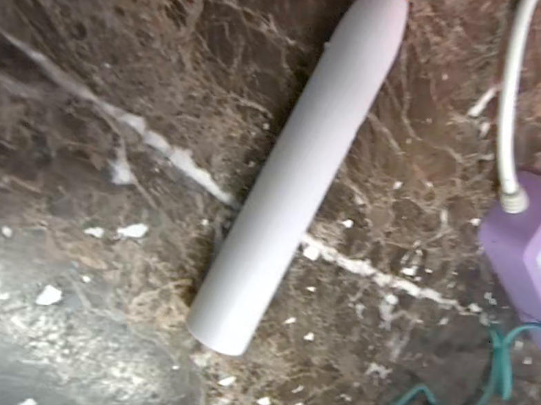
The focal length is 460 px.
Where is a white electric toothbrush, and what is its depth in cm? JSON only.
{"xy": [255, 256], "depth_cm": 16.0}
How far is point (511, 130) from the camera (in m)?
0.259
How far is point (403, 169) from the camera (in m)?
0.220
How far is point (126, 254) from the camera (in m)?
0.156
